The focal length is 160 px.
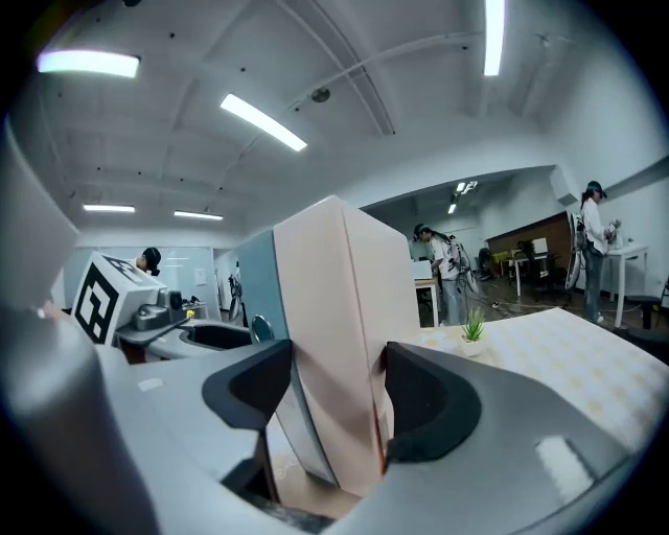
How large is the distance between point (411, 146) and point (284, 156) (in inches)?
96.40

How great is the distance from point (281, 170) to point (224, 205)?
2289 mm

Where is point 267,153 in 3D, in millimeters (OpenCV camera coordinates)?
(-1417, -2277, 2650)

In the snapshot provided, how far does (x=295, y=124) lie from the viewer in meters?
2.107

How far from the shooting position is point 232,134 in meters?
2.005

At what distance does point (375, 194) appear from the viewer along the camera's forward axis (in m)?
2.552

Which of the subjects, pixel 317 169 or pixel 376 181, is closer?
pixel 376 181

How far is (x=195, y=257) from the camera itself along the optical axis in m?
3.585

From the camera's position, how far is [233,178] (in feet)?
10.207

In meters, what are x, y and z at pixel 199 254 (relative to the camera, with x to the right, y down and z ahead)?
(-3.932, -0.320, 3.665)

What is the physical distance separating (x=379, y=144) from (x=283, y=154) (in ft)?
6.246

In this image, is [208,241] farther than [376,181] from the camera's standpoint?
Yes

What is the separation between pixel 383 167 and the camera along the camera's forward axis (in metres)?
2.435

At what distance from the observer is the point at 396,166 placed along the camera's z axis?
2.316 metres

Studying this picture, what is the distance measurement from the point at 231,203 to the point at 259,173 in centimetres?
160.3

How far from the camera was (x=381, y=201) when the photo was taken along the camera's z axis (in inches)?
99.27

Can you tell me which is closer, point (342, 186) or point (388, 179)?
point (388, 179)
